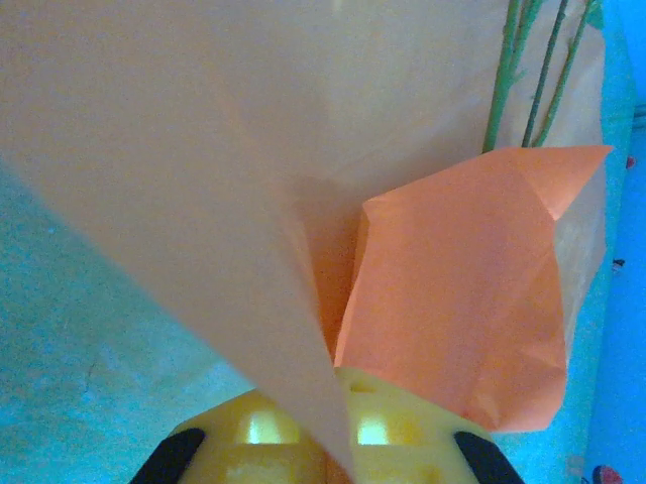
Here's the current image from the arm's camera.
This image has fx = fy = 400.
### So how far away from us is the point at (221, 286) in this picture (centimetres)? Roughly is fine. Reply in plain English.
Looking through the camera, the point at (221, 286) is about 12 centimetres away.

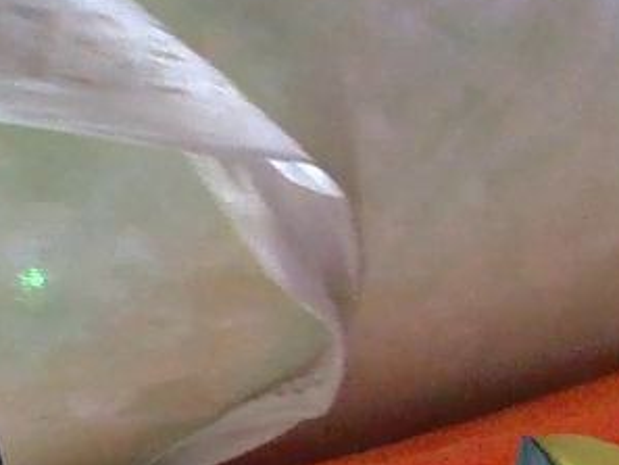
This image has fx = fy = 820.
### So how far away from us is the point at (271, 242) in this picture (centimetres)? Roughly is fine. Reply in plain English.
Looking through the camera, the point at (271, 242) is about 16 centimetres away.

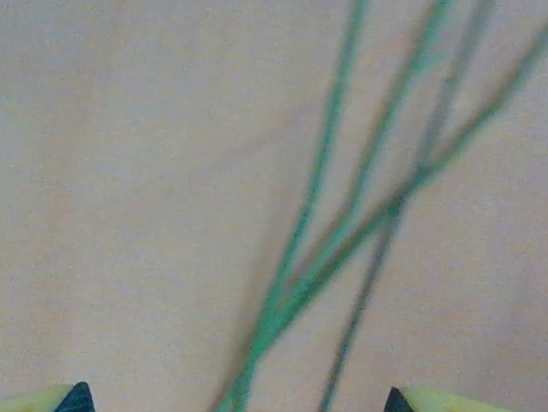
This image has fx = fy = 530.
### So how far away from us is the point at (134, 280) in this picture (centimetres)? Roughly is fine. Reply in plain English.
Looking through the camera, the point at (134, 280) is about 20 centimetres away.

